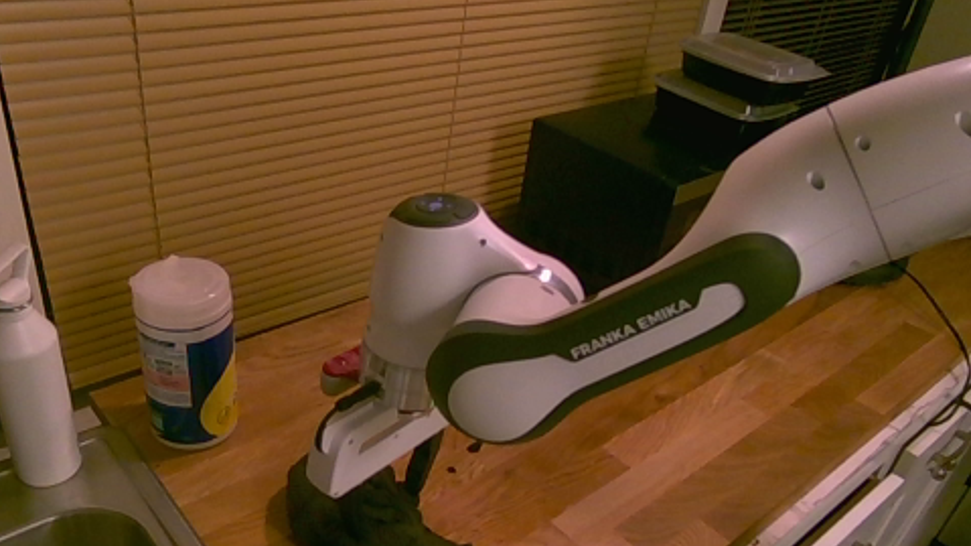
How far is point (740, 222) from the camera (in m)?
0.507
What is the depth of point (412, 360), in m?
0.672
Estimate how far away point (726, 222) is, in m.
0.512
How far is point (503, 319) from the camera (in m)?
0.576
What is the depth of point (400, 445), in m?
0.750
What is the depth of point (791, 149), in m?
0.515
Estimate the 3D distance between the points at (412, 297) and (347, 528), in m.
0.283
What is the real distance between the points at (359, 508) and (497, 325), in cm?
28.5
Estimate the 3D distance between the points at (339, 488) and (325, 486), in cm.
1.2
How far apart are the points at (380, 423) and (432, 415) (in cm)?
8.3
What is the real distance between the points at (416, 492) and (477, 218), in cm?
34.2
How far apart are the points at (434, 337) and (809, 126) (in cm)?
30.8
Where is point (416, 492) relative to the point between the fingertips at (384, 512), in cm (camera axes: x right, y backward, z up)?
3.4, -1.7, 1.7
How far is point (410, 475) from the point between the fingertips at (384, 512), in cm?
4.7
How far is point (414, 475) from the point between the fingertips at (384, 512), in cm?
4.9
